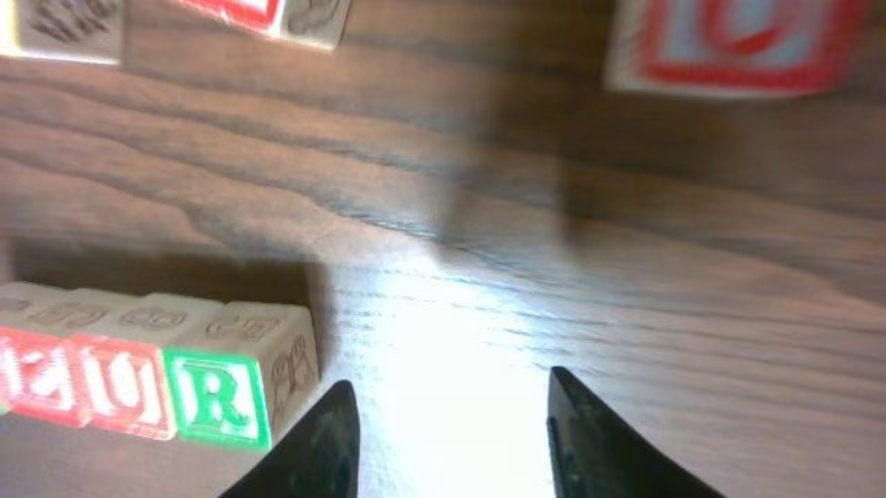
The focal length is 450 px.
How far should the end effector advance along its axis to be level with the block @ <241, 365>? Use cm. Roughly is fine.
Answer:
2 cm
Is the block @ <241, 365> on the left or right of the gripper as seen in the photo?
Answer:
left
